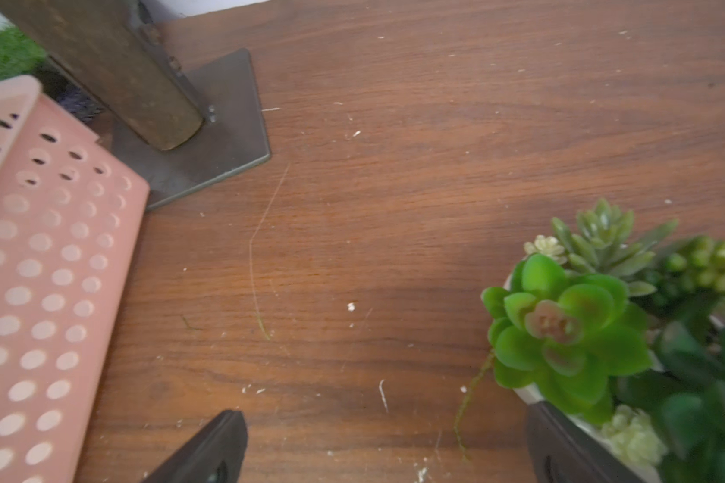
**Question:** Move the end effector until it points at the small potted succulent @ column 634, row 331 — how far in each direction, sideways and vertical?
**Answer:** right by 8.7 centimetres, then up by 2.4 centimetres

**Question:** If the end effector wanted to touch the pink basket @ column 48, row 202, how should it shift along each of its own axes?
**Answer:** left by 20.0 centimetres, then up by 3.7 centimetres, then forward by 10.8 centimetres

